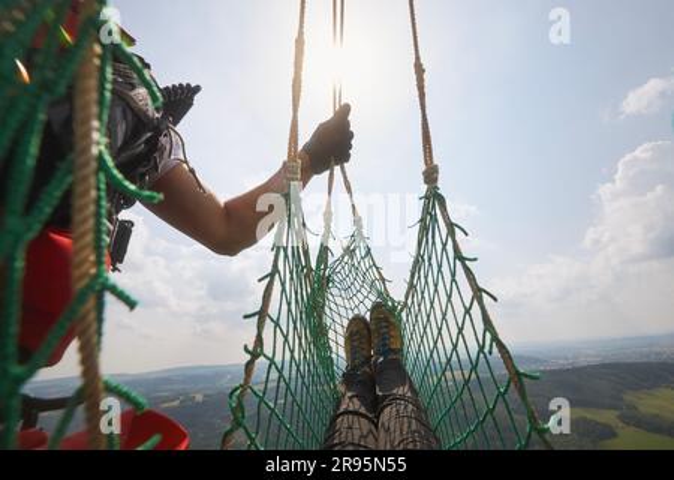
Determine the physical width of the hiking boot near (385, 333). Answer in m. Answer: 0.12 m
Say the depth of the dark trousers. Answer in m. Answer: 1.28 m
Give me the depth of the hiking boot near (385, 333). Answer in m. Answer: 2.02 m
